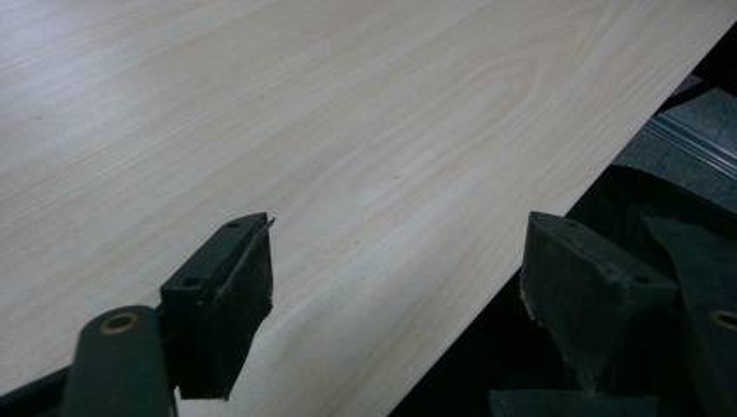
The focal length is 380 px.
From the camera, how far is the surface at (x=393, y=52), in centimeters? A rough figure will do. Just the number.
20
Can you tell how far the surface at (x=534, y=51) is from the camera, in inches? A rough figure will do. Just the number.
8
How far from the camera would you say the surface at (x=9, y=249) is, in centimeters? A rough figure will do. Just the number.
13
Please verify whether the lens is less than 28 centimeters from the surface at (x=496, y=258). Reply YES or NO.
YES
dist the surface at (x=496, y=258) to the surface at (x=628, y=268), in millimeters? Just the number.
76
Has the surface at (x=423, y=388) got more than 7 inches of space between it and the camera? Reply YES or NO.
NO
